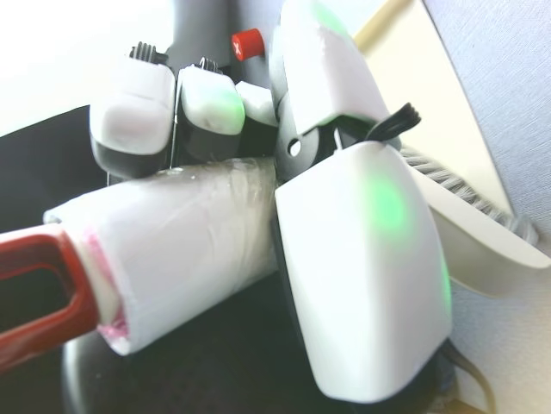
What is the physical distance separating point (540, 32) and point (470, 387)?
0.335 metres

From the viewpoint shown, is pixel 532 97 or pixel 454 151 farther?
pixel 454 151

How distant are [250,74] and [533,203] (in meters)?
0.373

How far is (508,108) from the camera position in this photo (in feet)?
0.430

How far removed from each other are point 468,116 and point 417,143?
4.1 cm

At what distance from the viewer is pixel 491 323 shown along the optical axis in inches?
8.53

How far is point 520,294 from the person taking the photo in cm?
17.9

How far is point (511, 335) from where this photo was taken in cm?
20.2

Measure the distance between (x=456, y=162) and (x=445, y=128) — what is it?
2.2 cm

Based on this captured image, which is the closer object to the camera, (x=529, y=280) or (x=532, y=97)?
(x=532, y=97)

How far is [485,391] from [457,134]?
0.885ft

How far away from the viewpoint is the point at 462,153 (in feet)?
0.537

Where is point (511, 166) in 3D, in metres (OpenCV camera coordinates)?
(0.129, -0.031, 0.144)

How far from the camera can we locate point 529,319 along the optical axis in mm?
182

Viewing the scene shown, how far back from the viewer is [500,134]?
0.463 ft

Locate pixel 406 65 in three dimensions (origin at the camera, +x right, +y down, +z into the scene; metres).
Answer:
(0.083, -0.100, 0.170)

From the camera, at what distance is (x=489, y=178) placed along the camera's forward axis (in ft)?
0.515

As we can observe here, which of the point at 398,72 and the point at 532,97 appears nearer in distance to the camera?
the point at 532,97

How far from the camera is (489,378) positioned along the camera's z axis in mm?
251

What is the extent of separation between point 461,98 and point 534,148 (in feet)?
0.150

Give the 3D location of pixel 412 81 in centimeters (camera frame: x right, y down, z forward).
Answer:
(8.7, -9.0, 17.1)
